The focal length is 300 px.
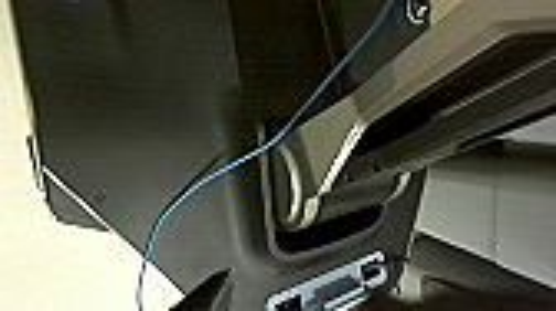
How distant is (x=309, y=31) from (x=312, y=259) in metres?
0.355

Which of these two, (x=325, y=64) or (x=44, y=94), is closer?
(x=44, y=94)

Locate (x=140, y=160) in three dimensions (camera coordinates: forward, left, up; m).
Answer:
(0.328, 0.150, -0.005)

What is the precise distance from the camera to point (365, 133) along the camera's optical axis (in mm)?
294

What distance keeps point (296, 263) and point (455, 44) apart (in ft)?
1.072

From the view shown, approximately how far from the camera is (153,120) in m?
0.335

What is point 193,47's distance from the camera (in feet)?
1.168

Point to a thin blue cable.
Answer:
(249, 157)

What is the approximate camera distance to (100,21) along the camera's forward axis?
0.320 m

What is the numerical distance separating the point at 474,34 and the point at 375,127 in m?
0.125

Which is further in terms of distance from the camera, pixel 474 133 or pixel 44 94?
pixel 44 94

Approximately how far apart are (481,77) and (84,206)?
1.178 feet

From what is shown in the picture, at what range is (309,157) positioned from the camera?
1.049 ft

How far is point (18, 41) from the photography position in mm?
287

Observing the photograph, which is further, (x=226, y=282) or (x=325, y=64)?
(x=325, y=64)

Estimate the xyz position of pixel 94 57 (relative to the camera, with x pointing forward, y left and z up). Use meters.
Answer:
(0.316, 0.193, 0.103)

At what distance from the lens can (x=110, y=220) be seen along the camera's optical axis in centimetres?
31.3

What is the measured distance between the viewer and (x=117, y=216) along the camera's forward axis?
12.44 inches
